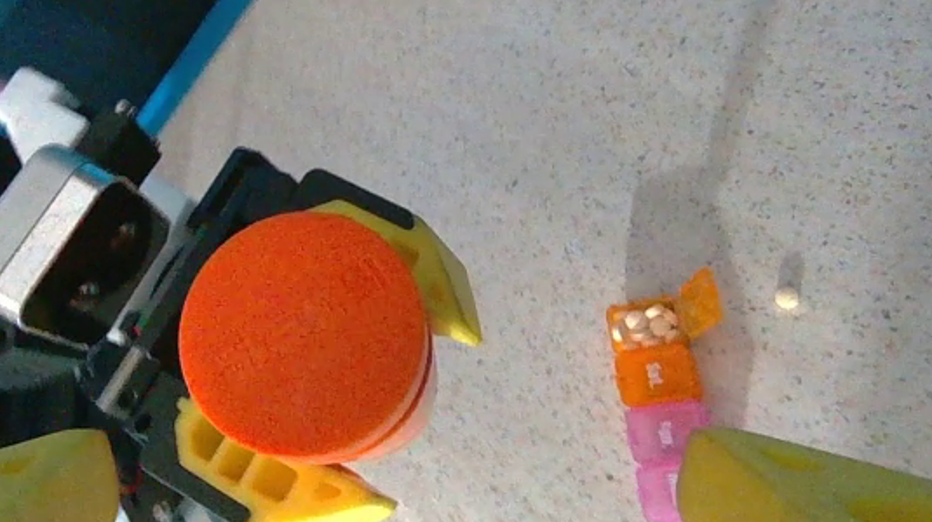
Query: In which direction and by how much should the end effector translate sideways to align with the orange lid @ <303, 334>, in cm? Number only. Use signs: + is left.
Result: +1.7
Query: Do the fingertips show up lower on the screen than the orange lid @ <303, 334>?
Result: yes
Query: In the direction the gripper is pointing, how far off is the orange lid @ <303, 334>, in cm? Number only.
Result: 3.9
